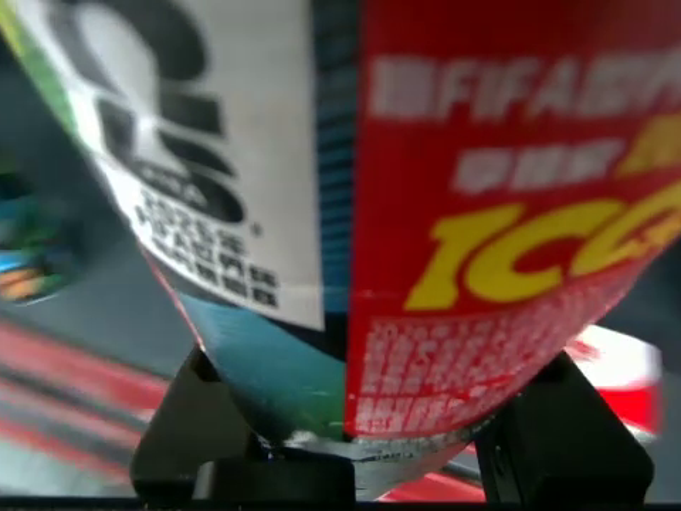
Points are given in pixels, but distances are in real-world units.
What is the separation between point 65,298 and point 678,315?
55.5cm

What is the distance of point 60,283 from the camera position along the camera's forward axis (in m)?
0.40

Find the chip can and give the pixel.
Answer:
(419, 213)

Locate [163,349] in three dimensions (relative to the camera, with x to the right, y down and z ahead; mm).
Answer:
(-147, 79, 385)

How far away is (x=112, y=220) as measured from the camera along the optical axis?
0.46 meters

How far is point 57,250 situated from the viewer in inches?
15.21

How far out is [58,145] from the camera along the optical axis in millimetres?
514

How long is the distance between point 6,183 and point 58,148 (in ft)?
0.74

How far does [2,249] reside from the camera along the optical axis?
334 millimetres

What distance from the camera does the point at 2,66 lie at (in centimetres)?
45.3

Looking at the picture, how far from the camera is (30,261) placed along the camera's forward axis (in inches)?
14.04

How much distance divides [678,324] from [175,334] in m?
0.45

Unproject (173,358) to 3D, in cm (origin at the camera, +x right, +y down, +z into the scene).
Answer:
(-13.7, 8.5, 38.1)

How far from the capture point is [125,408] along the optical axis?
39.8 centimetres

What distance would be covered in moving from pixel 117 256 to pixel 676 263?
542 millimetres
